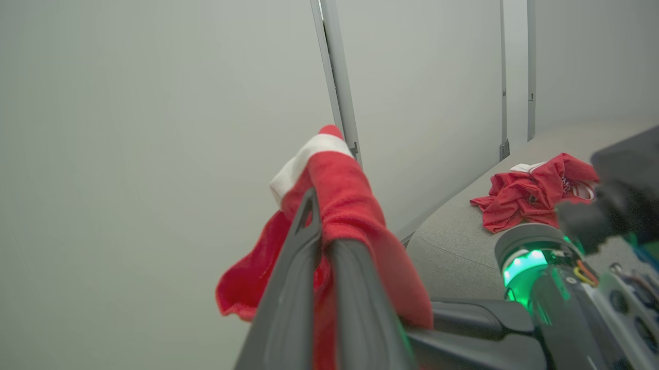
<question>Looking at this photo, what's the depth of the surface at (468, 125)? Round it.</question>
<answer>about 117 centimeters</answer>
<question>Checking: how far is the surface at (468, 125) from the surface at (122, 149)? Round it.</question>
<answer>about 127 centimeters</answer>
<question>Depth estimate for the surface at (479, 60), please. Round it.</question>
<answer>about 115 centimeters</answer>
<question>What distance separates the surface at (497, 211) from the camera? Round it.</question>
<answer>about 46 centimeters</answer>
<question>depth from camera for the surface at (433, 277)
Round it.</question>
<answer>about 49 centimeters</answer>
